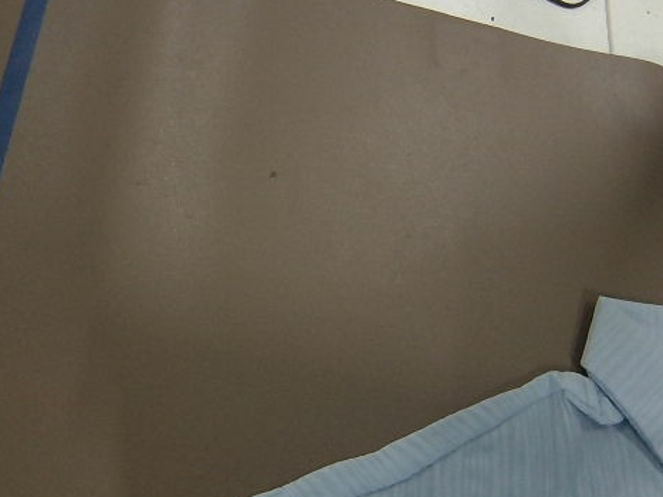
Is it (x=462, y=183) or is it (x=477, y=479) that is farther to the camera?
(x=462, y=183)

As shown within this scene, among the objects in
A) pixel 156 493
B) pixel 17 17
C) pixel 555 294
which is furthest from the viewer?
pixel 555 294

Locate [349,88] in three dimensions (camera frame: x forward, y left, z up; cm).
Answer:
(33.3, -0.9, 8.1)

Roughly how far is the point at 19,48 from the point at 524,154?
0.254 m

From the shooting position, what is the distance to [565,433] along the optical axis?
12.32 inches

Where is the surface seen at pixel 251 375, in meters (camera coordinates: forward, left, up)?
(0.276, 0.033, -0.053)

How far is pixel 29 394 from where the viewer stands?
24.7 cm

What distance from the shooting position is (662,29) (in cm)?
58.0

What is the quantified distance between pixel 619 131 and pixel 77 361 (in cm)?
31.0

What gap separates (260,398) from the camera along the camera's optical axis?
0.274 metres

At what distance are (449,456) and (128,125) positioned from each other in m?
0.203

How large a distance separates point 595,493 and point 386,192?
0.166m

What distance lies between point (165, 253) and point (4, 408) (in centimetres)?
8.5

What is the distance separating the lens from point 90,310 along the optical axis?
0.262 meters

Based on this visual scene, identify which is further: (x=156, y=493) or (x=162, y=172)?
(x=162, y=172)

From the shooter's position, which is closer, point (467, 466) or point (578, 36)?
point (467, 466)

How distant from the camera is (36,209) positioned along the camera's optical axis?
26.7 centimetres

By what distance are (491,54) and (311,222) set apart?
0.150 meters

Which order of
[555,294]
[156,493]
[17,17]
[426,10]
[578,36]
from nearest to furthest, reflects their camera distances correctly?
[156,493]
[17,17]
[555,294]
[426,10]
[578,36]

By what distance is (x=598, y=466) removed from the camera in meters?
0.314

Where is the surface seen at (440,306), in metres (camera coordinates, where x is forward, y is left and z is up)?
(0.313, -0.051, -0.027)

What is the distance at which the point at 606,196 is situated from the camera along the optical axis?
36.4 cm

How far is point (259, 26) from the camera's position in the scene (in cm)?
32.7
